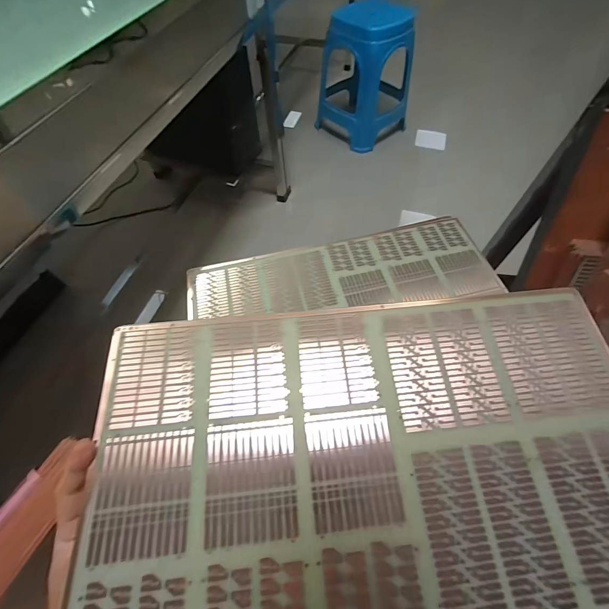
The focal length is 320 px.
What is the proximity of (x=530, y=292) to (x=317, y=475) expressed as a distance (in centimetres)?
28.1

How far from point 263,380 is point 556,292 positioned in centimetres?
30.8

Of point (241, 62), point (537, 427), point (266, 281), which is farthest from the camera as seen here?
point (241, 62)

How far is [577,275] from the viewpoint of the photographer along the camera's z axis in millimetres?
518

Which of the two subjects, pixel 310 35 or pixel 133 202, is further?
pixel 310 35

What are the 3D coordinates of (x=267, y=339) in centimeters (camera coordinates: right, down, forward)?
(-3.3, 3.2, 29.8)

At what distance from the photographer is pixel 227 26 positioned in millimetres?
681

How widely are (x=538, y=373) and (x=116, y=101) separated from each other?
74.0 centimetres

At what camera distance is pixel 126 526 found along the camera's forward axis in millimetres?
239

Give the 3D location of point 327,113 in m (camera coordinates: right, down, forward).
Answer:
(0.115, -0.941, 1.534)

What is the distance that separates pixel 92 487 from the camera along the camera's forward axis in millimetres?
249

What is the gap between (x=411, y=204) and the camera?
2284 millimetres

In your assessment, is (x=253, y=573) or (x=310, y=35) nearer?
(x=253, y=573)

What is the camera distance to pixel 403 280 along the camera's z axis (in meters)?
0.478

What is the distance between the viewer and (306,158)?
6.814 feet

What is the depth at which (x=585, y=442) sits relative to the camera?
0.260m

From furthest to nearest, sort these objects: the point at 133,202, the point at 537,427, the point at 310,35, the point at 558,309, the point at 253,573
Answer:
1. the point at 310,35
2. the point at 133,202
3. the point at 558,309
4. the point at 537,427
5. the point at 253,573

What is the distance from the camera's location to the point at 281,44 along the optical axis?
1.760m

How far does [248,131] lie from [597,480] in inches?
50.49

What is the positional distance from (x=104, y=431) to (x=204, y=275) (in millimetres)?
272

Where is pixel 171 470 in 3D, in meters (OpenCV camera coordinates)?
(-0.101, 0.126, 0.255)

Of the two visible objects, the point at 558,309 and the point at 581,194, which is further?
the point at 581,194

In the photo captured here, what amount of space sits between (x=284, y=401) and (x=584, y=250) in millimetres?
575
